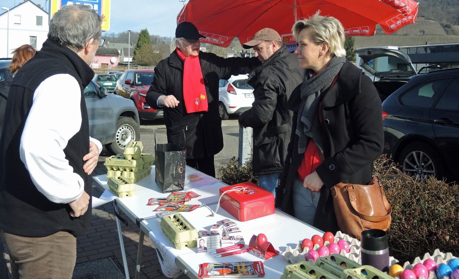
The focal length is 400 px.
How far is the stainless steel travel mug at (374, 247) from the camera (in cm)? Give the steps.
Edge pixels: (378, 229), (378, 269)
True size across the line of sight ~ 15.4 cm
Size in pixels = 269 - 229 = 40 px
Distance = focal length * true size / size in pixels = 400 * 15.4 / 40 = 154.0 cm
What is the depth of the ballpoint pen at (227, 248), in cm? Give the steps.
Edge pixels: (210, 253), (244, 245)
True size across the line of sight ~ 17.5 cm
Size in pixels = sqrt((244 - 210)**2 + (253 - 245)**2) = 35 px
Distance = focal length * true size / size in pixels = 400 * 17.5 / 35 = 200.0 cm
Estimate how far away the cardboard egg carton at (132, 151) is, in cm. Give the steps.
Edge pixels: (123, 150), (142, 150)
True size across the line of sight ~ 15.1 cm
Size in pixels = 142 - 123 = 19 px
Distance = focal length * true size / size in pixels = 400 * 15.1 / 19 = 317.9 cm
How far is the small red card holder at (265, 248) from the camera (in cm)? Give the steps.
Edge pixels: (253, 234), (272, 257)
True size across the line of sight ~ 14.2 cm
Size in pixels = sqrt((272 - 253)**2 + (257 - 234)**2) = 30 px
Distance = focal length * true size / size in pixels = 400 * 14.2 / 30 = 189.3 cm
